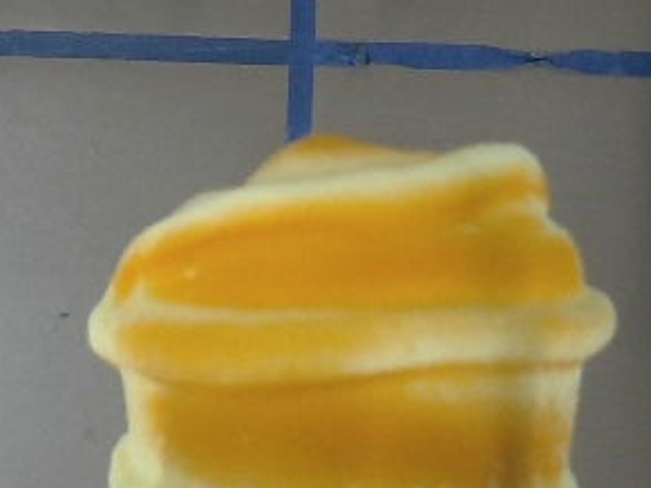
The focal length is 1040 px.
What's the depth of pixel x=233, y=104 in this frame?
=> 41.4 cm
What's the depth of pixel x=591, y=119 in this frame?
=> 42.2 cm
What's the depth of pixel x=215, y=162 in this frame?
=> 41.8 cm
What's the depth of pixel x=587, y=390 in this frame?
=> 44.1 cm
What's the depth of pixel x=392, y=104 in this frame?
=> 41.7 cm
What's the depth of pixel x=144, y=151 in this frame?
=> 41.6 cm
